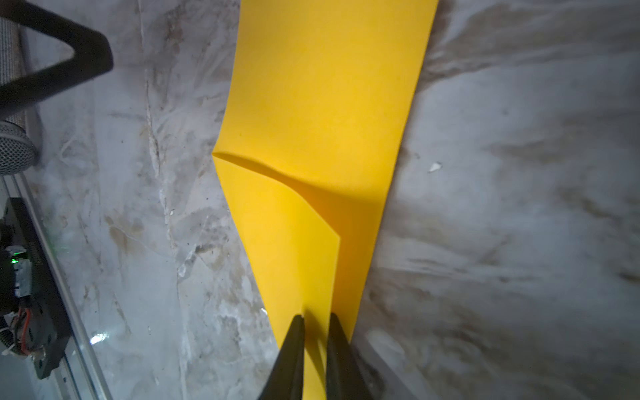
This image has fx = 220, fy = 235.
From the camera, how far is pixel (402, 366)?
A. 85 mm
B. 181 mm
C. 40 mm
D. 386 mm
A. 85 mm
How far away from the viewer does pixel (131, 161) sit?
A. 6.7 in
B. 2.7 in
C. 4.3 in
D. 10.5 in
A. 6.7 in
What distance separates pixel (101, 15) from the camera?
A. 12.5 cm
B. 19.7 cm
B. 19.7 cm
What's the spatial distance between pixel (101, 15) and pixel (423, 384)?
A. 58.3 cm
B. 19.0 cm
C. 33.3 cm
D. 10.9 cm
C. 33.3 cm
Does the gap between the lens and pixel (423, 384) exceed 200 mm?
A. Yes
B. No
B. No
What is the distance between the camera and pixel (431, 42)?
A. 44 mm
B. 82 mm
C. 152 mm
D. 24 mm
B. 82 mm
